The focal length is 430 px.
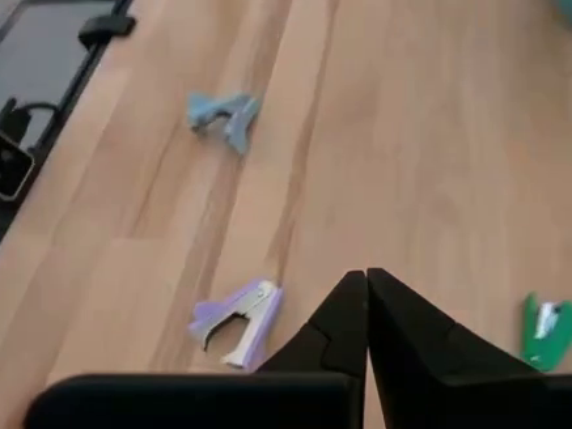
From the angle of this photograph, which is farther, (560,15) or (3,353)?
(560,15)

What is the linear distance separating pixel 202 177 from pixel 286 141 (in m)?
0.070

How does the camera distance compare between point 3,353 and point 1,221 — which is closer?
point 3,353

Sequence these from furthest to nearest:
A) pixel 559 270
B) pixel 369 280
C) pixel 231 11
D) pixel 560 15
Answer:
1. pixel 231 11
2. pixel 560 15
3. pixel 559 270
4. pixel 369 280

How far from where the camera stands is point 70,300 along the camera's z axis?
0.304m

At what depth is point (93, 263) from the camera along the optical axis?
1.031 feet

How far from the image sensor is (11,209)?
354mm

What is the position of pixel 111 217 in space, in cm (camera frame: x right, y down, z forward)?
(-13.1, 0.2, 33.1)

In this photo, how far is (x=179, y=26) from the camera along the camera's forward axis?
0.437 metres

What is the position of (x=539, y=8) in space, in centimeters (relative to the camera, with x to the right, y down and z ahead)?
(21.7, -17.6, 33.9)

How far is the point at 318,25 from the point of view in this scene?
39.0 cm

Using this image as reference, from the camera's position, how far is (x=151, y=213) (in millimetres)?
325

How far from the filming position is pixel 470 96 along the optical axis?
0.311 meters

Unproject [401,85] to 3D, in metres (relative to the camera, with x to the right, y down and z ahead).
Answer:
(0.093, -0.104, 0.332)

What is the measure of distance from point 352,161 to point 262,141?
0.247 ft

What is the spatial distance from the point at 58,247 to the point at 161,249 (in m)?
0.085

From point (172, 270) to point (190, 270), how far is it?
0.013 m

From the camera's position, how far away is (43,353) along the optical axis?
0.288 m

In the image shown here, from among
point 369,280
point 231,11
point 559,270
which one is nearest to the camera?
point 369,280

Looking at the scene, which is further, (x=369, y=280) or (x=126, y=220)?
(x=126, y=220)

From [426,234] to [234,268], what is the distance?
0.418 ft

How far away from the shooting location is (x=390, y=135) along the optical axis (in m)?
0.310

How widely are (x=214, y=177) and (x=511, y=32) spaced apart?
0.271 meters
